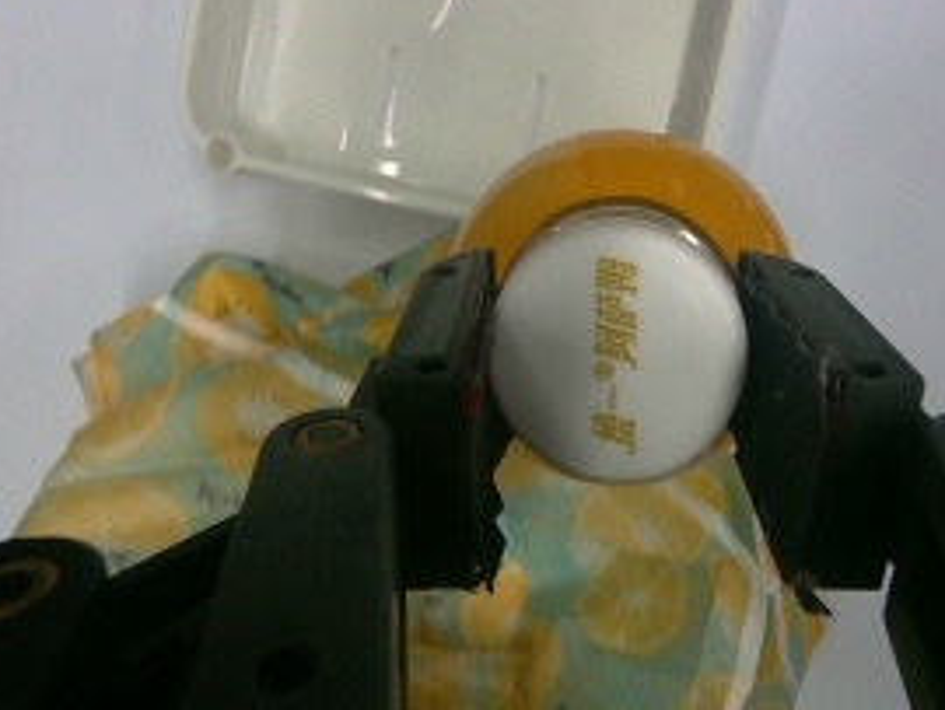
A horizontal line sweeps down the photo from the top edge. Which of the white cap seen at (x=621, y=334) or the bottle seen at (x=621, y=218) does it touch first?
The bottle
If you swept your eyes down from the top edge of the picture, which of the white cap seen at (x=621, y=334) or the bottle seen at (x=621, y=218) would you come to first?
The bottle
Suppose the arm on whichever side of the frame is closer handles the white cap seen at (x=621, y=334). Is that the right-side arm?
Yes
